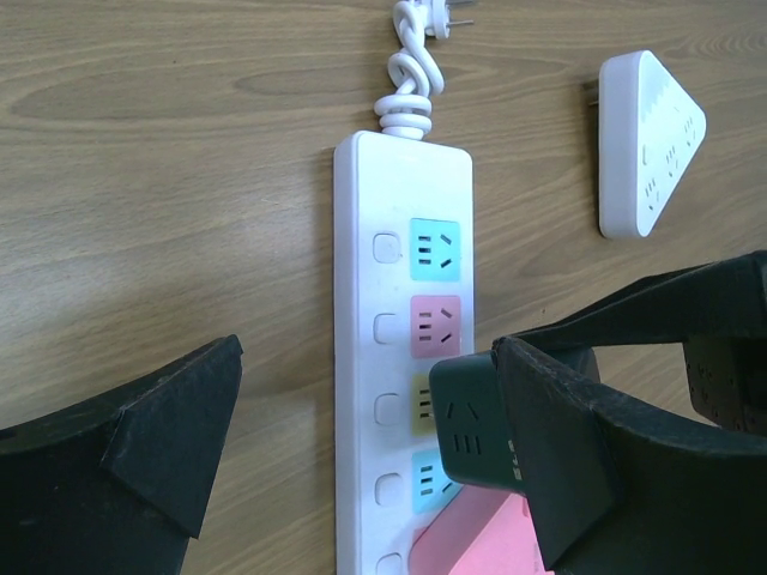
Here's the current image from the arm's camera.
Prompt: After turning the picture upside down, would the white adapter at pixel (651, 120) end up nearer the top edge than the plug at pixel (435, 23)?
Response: yes

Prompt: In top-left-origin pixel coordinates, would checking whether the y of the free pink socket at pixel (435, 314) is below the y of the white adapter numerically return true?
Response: no

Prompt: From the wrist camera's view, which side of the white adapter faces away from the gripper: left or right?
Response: right

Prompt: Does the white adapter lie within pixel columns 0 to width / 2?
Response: no

